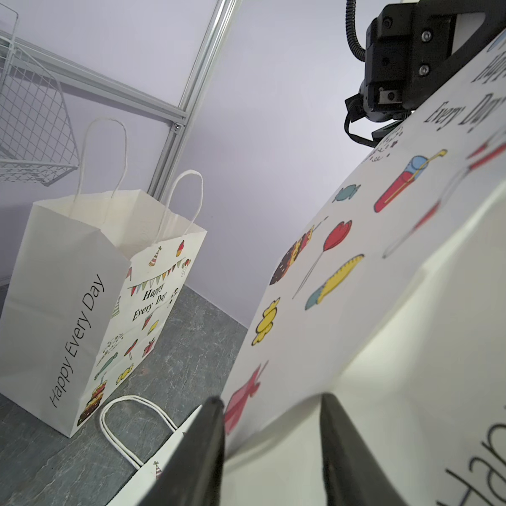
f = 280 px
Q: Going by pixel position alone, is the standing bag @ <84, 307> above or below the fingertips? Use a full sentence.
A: In the photo, the standing bag @ <84, 307> is above the fingertips.
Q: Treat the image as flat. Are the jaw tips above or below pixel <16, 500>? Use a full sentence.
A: The jaw tips appear above pixel <16, 500> in the image.
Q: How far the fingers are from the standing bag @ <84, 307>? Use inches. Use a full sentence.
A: The standing bag @ <84, 307> sits 13.2 inches from the gripper's fingertips.
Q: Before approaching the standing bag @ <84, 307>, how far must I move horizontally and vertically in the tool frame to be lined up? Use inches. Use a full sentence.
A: Aligning the claw with the standing bag @ <84, 307> in the gripper's own frame takes 8.7 inches to the left and 5.0 inches down.
